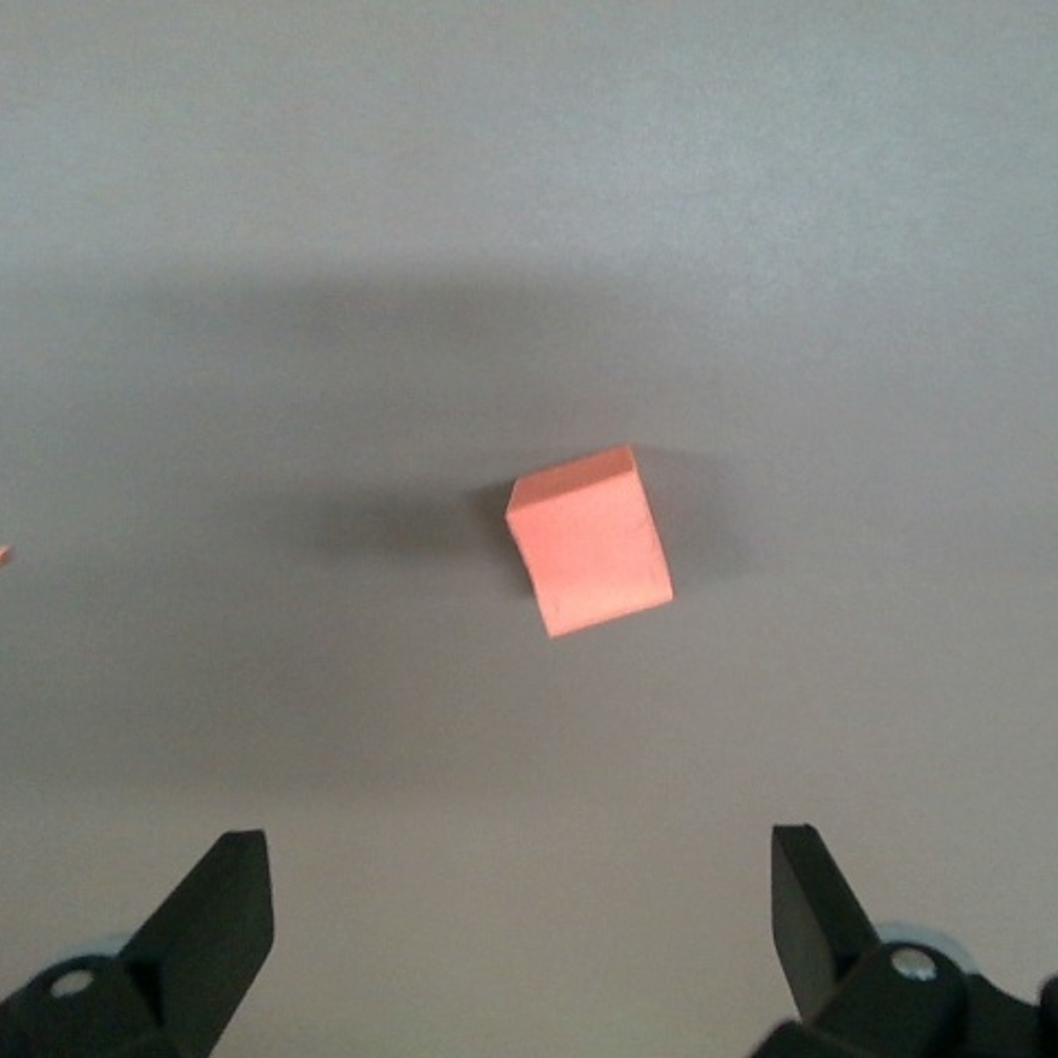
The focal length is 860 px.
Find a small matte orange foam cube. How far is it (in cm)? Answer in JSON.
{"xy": [580, 516], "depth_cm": 37.8}
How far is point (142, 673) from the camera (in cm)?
47.9
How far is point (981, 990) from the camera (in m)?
0.105
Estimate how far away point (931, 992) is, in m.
0.098
